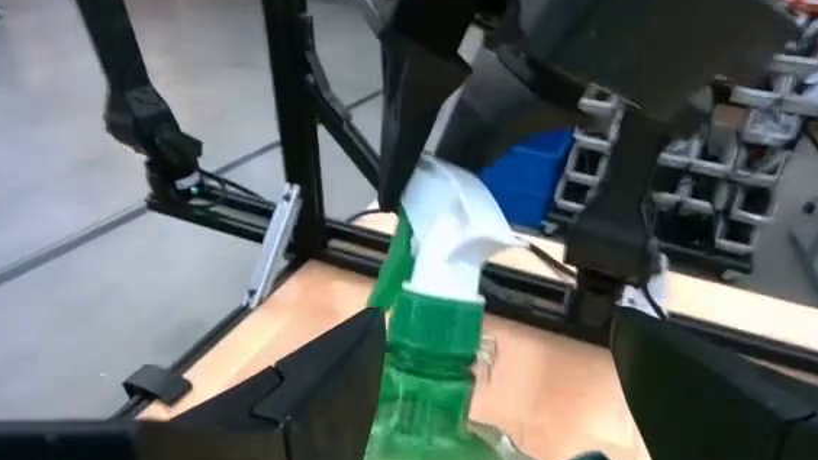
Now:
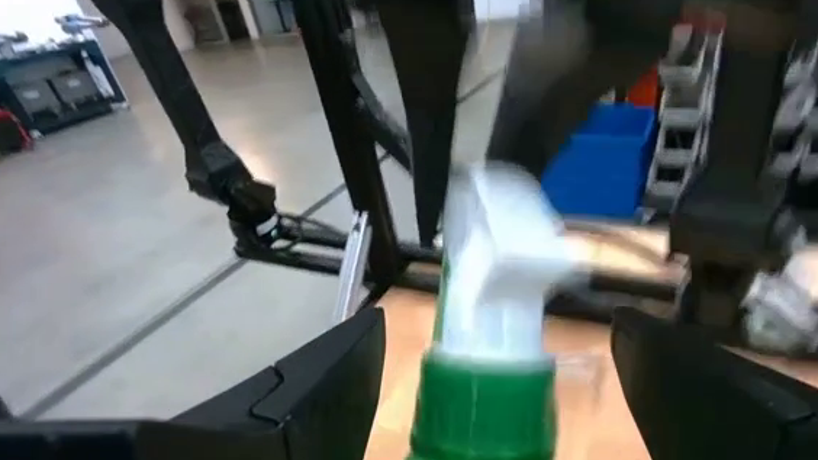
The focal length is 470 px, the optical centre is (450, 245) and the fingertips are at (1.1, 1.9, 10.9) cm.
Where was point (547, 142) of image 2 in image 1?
[487, 154]
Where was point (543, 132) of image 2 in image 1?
[485, 146]
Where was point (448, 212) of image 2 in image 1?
[413, 195]
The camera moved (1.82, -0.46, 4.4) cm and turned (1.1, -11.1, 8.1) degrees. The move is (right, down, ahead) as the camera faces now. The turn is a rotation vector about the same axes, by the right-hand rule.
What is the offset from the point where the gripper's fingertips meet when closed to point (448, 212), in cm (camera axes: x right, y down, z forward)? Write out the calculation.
In image 1: (413, 195)
Lens distortion: small
Corrected for the turn = (413, 195) rotated by (-1.1, 11.1, -8.1) degrees = (498, 203)
Shift in x = 498 - 448 = 50 px
Pixels from centre = 498 - 450 = 48 px
Depth = (focal length * move right - pixels from centre * move ahead) / shift = (470 * 1.82 - 48 * 4.4) / 50 = (855.4 - 211.2) / 50 = 644.2 / 50 = 12.9 cm
Right of the camera = (x - centre x) * depth / focal length = (448 - 450) * 12.9 / 470 = -0.1 cm
Down from the camera = (y - centre y) * depth / focal length = (212 - 245) * 12.9 / 470 = -0.9 cm
From the fingertips = (right, down, depth) - fingertips = (-0.1, -0.9, 12.9) - (1.1, 1.9, 10.9) = (-1.2, -2.8, 2.0) cm
Is that point where the fingertips would close? no
